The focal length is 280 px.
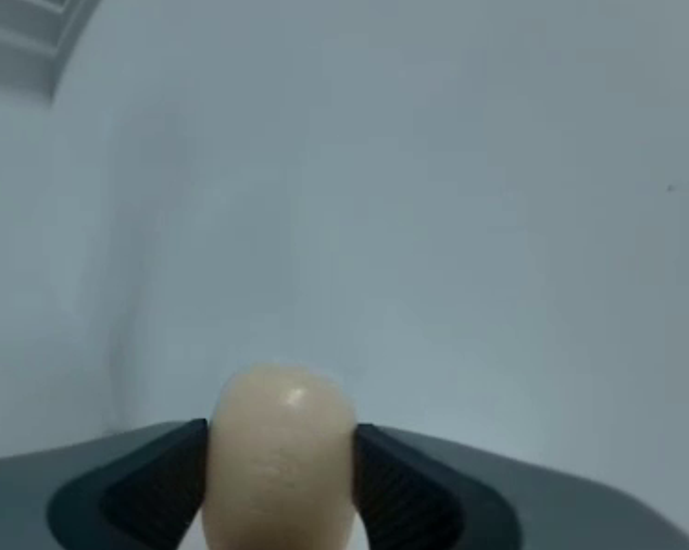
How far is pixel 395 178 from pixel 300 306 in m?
0.177

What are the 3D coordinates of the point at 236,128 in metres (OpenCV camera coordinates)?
(-0.131, -0.189, 0.315)

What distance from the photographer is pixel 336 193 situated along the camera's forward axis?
1.000ft

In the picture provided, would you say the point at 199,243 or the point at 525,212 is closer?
the point at 525,212

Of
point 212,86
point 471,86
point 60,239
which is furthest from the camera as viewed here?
point 60,239

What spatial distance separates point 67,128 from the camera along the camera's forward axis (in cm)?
38.1

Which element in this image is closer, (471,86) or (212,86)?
(471,86)

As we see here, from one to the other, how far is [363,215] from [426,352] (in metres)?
0.164

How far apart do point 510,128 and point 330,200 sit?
0.679ft

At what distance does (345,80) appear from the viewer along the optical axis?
0.287 m

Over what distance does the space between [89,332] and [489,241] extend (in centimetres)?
69.1

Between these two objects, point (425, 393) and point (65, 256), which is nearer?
point (425, 393)

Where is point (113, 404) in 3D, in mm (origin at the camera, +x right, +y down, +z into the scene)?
(-468, 275, 423)

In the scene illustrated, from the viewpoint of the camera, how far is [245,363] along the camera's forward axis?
0.349m

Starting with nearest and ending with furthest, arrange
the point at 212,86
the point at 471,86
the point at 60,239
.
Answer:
1. the point at 471,86
2. the point at 212,86
3. the point at 60,239

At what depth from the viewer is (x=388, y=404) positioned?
319 millimetres

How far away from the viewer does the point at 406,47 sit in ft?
0.887

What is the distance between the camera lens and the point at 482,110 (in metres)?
0.268

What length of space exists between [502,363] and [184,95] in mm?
537

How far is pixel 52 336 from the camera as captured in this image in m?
0.395

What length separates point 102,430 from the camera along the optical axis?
0.405m

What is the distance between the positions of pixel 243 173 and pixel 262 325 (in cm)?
19.4

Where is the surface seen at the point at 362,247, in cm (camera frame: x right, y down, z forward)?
(1.9, -3.0, 30.6)
